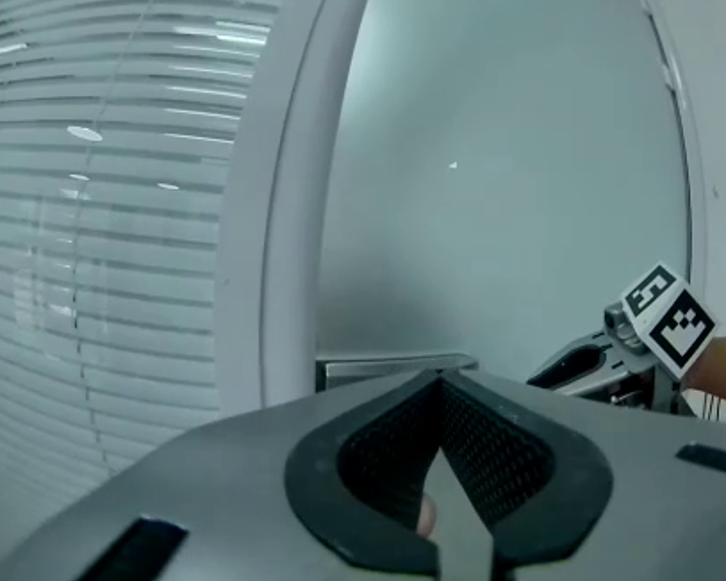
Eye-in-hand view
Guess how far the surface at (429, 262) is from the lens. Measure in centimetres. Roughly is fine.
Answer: 31 centimetres or so.
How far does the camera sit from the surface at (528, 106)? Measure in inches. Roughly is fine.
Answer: 12 inches.
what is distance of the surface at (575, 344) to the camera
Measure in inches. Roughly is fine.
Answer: The camera is 10 inches from the surface at (575, 344).
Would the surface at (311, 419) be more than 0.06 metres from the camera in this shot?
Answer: Yes.
